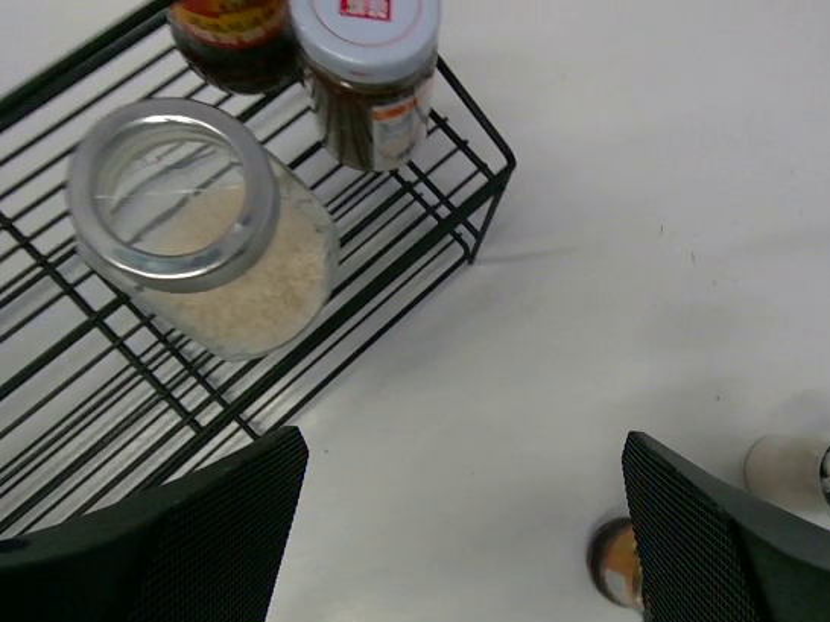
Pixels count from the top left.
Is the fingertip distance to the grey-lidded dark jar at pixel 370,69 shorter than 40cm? Yes
